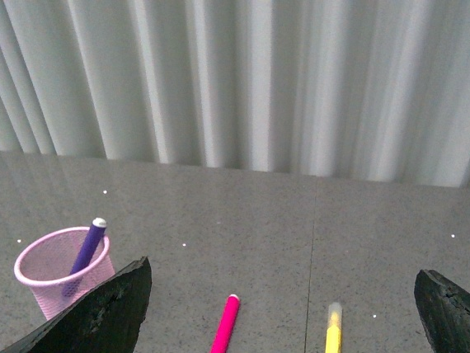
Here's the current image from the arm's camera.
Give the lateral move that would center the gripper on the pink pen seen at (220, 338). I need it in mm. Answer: 47 millimetres left, roughly.
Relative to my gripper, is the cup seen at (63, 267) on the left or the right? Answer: Left!
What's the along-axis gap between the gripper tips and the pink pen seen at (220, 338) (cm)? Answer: 15.1 centimetres more.
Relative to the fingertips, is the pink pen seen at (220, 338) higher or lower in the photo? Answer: The pink pen seen at (220, 338) is lower in the photo.
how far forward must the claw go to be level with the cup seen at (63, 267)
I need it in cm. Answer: 21.2 centimetres.
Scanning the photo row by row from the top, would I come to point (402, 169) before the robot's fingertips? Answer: Yes.
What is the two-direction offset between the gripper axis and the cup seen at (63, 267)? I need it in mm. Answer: Shift 233 millimetres left and 185 millimetres down.
